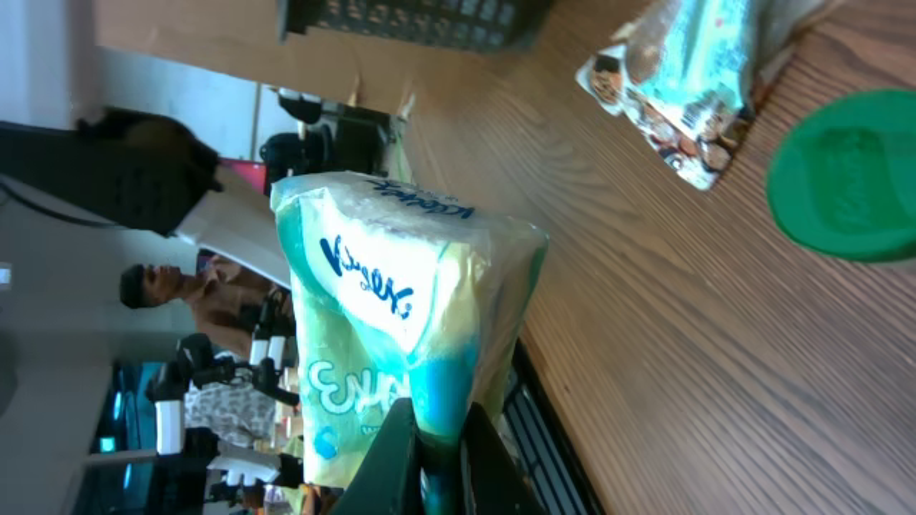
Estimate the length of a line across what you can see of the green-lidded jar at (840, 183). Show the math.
Actual size ≈ 6.4 cm
Edges: (840, 97), (840, 258)
Size in the image = 258 - 97 = 161 px
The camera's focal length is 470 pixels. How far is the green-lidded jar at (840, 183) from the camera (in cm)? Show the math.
Depth = focal length × actual size / size in the image = 470 × 6.4 / 161 = 18.7 cm
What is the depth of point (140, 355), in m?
4.54
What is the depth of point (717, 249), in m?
0.32
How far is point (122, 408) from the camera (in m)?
4.33
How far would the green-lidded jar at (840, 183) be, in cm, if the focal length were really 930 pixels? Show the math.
Depth = focal length × actual size / size in the image = 930 × 6.4 / 161 = 37.0 cm
